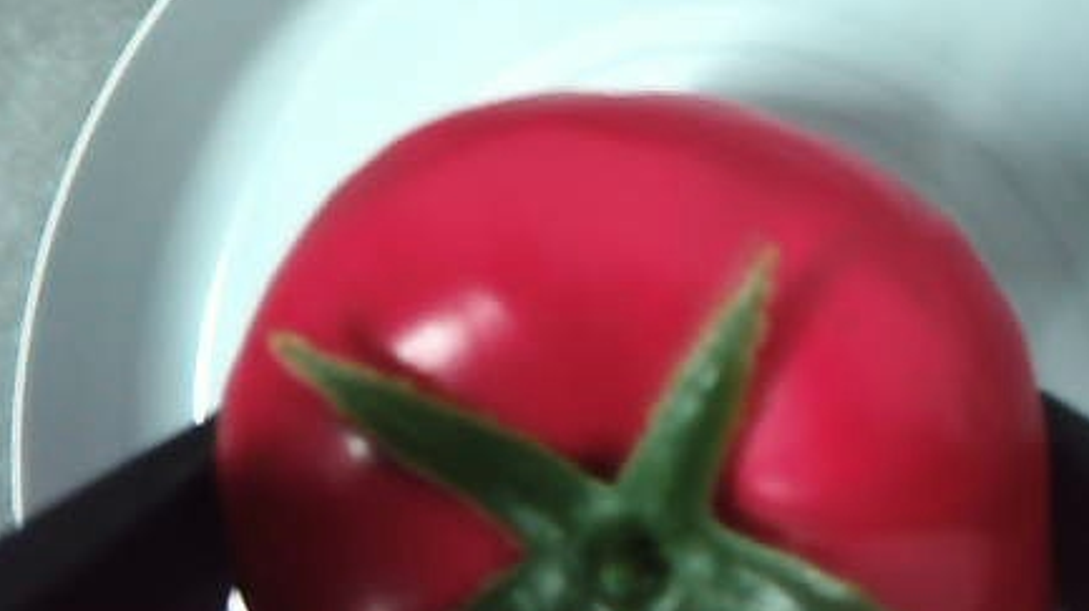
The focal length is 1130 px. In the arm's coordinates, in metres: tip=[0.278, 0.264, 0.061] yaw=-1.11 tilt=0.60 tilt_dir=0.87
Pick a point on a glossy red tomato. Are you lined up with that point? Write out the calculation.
Glossy red tomato: pixel (645, 340)
Going straight down, the gripper lands at: (647, 429)
Error right in the image ≈ 0.007 m
Error up in the image ≈ 0.009 m
Image right, in the arm's axes = (cos(yaw), sin(yaw)) = (cos(-1.11), sin(-1.11)) = (0.445, -0.896)
Image up, in the arm's axes = (-sin(yaw), cos(yaw)) = (0.896, 0.445)
Move = error right * image right + error up * image up = 0.007 * (0.445, -0.896) + 0.009 * (0.896, 0.445) = (0.011, -0.002) m
New position = tip + move = (0.278, 0.264) + (0.011, -0.002) = (0.289, 0.262) m
Distance to move = sqrt(0.011^2 + (-0.002)^2) = 0.011 m
Lined up (within 0.02 m)? 0.011 < 0.02, so yes
